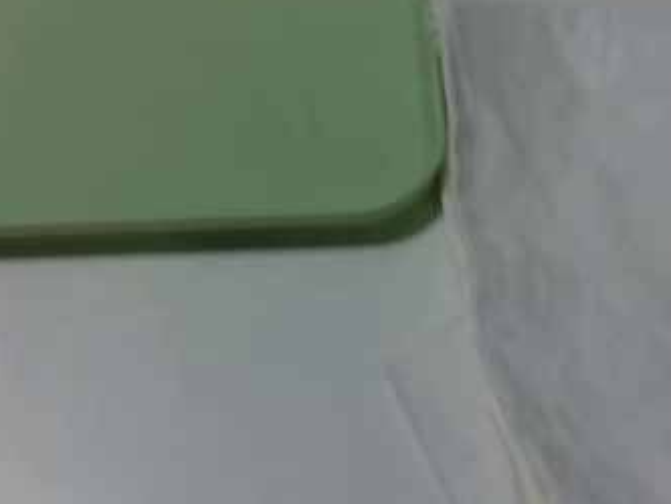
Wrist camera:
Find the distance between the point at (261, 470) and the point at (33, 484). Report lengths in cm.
The distance is about 6.7 cm.
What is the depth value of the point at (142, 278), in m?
0.406 m, roughly.
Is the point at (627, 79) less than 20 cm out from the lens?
no
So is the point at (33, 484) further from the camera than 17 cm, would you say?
yes
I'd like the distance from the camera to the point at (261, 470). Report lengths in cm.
Close to 37.2 cm.
